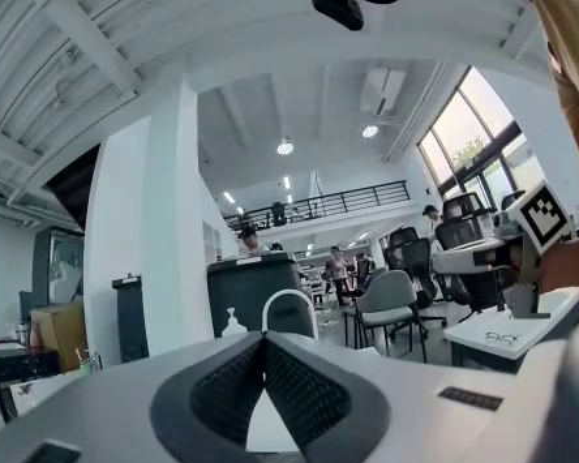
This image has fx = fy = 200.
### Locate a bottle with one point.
(234,324)

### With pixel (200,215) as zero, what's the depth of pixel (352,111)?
4.18 meters

